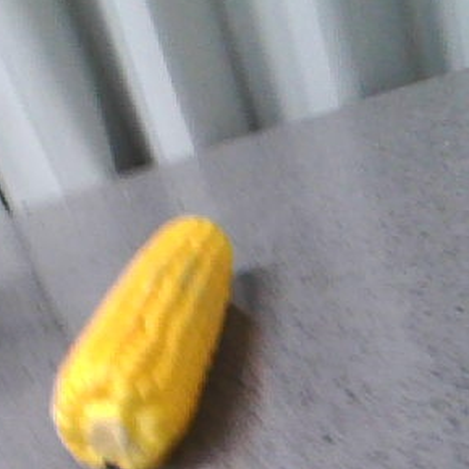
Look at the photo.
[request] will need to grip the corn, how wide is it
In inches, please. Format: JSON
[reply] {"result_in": 1.9}
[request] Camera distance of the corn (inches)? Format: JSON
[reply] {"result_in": 10.5}
